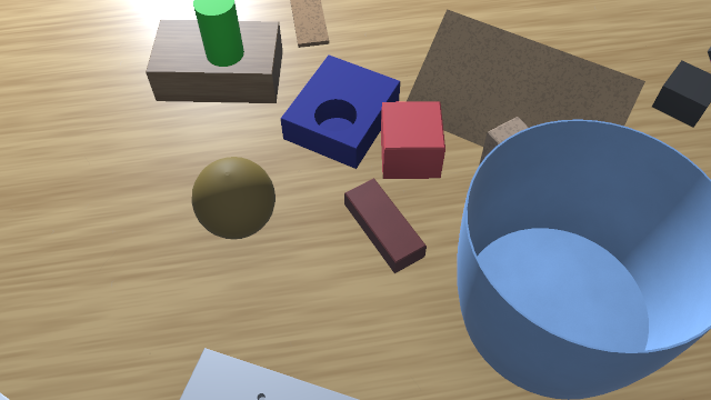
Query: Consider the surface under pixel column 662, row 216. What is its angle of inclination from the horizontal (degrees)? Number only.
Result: 85
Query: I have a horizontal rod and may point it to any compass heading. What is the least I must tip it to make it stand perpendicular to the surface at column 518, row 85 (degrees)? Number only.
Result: 55
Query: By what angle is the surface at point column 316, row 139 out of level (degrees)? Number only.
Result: 89
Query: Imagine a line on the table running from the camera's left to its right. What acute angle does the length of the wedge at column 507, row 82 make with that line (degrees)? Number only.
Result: 30
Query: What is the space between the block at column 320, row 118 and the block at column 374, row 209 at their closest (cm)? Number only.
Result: 2
